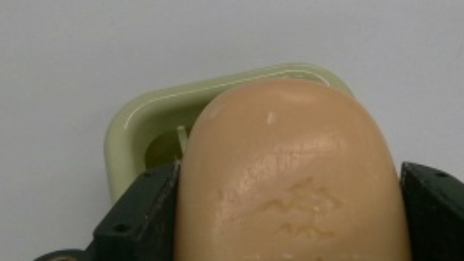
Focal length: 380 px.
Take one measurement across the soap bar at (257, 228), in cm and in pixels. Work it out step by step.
Real size ≈ 5.1 cm
Opposite edges: (175, 228), (405, 228)
Apparent size = 405 − 175 = 230 px
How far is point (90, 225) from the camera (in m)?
0.140
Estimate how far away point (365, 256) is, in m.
0.077
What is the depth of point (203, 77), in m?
0.172
